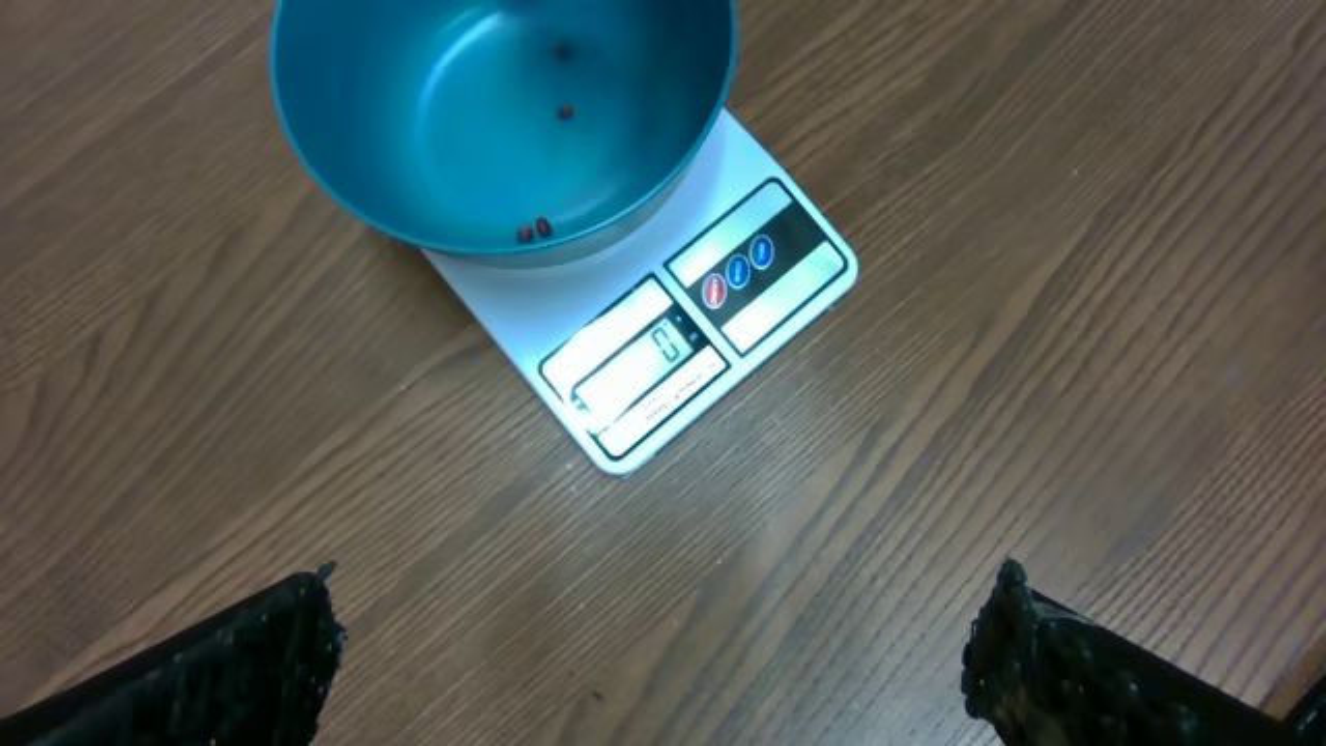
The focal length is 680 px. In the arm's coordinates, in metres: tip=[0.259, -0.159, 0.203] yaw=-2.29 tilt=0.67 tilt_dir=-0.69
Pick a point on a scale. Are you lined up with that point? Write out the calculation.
Scale: at (632, 330)
Going straight down, the gripper lands at: (672, 550)
Error right in the picture ≈ -0.018 m
Error up in the picture ≈ 0.095 m
Picture right, in the arm's axes = (cos(yaw), sin(yaw)) = (cos(-2.29), sin(-2.29)) = (-0.659, -0.752)
Picture up, in the arm's axes = (-sin(yaw), cos(yaw)) = (0.752, -0.659)
Move = error right · picture right + error up · picture up = -0.018 · (-0.659, -0.752) + 0.095 · (0.752, -0.659) = (0.083, -0.049) m
New position = tip + move = (0.259, -0.159) + (0.083, -0.049) = (0.342, -0.208) m
Length of the move = √(0.083² + (-0.049)²) = 0.096 m
Lined up (within 0.02 m)? 0.096 ≥ 0.02, so no
